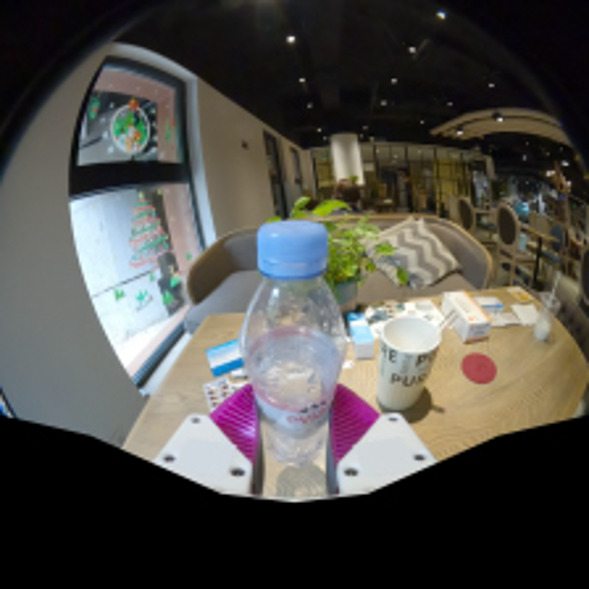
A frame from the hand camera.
quick check: the spot at column 314, row 345 or the spot at column 414, row 251 closer to cam?

the spot at column 314, row 345

Checking: how far is the spot at column 106, row 230 from the green potted plant located at column 351, row 243? Use inches. Round it. Spell it out.

forty-four inches

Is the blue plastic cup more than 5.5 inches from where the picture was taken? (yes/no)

no blue plastic cup in view

Point to a small blue-and-white packet.

column 224, row 358

Straight-line distance, the spot at column 358, row 198 to the red coaster located at column 479, row 369? Use inches. Round it. Spell it out.

sixty-two inches

Estimate how far from the lens the spot at column 398, row 232 is. Use inches. Round it. Spell it out.

fifty-one inches

